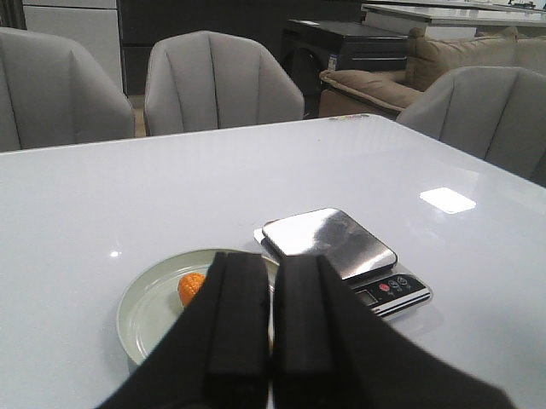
the spot at (442, 97) depth value (meters) = 1.18
the spot at (327, 92)–the spot at (203, 129) distance (meters) = 0.95
more distant: the spot at (183, 78) or the spot at (327, 92) = spot at (327, 92)
depth of the spot at (443, 126) (meters) = 1.22
depth reading for the spot at (260, 343) (meters) = 0.08
the spot at (26, 365) camera distance (meters) = 0.39
distance from camera to the spot at (203, 129) (meters) = 1.27
